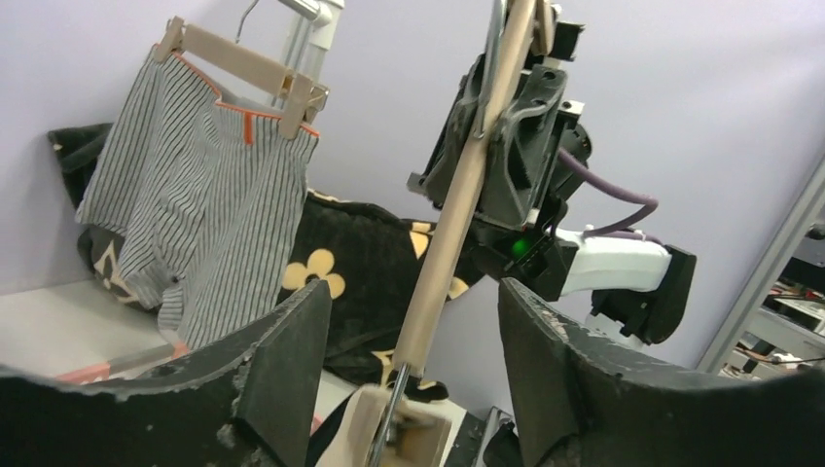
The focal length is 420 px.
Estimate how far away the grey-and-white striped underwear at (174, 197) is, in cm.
43.8
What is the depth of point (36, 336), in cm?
59.1
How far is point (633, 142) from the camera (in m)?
0.760
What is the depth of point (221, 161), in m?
0.430
